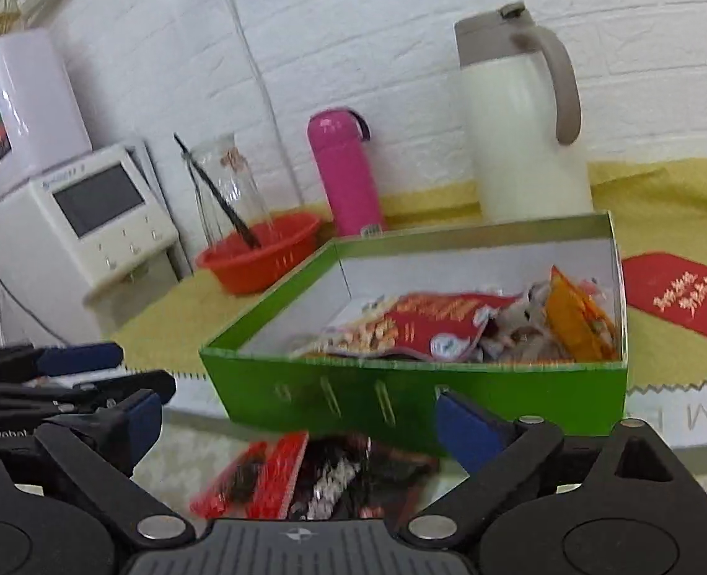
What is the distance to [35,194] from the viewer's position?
0.618 m

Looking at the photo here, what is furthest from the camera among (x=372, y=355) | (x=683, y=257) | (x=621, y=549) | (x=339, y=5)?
(x=339, y=5)

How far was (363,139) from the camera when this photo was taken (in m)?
0.600

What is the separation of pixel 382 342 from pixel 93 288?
564mm

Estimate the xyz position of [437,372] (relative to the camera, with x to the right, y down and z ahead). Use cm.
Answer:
(4.3, 4.2, 22.6)

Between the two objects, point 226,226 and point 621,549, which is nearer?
point 621,549

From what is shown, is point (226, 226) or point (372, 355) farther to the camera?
point (226, 226)

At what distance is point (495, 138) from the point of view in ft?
1.428

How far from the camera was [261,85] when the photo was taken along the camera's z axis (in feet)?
2.103

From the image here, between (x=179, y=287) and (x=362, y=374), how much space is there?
0.571m

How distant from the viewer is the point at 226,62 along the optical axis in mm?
642

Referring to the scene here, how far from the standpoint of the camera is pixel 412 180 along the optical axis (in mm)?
622

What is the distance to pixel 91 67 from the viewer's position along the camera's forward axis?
753mm

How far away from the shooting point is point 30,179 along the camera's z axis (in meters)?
0.645

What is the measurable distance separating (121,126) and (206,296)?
16.92 inches

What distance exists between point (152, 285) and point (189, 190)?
0.199 metres

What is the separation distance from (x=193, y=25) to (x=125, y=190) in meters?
0.325

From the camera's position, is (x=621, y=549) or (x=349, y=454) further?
(x=349, y=454)

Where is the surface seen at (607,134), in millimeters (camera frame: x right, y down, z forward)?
(314, -182, 479)

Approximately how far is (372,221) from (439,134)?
0.147m

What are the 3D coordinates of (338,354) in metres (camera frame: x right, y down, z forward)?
(-0.010, 0.046, 0.316)

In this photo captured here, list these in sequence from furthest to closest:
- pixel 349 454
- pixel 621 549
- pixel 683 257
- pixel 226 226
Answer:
pixel 226 226, pixel 683 257, pixel 349 454, pixel 621 549

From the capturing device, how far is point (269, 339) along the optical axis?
39.0 centimetres
